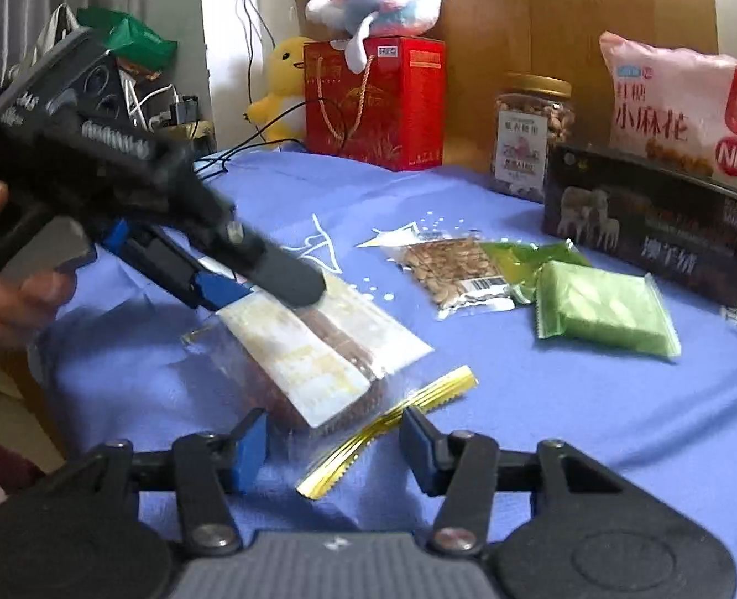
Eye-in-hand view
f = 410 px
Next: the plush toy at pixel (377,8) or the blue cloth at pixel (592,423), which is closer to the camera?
The blue cloth.

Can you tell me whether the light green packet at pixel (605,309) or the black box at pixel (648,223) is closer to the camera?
The light green packet.

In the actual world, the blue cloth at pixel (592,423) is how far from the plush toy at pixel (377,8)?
20.5 inches.

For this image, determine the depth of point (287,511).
5.0 inches.

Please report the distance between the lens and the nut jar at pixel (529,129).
16.7 inches.

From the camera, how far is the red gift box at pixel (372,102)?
20.6 inches.

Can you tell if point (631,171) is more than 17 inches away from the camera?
No.

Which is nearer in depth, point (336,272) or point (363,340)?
Point (363,340).

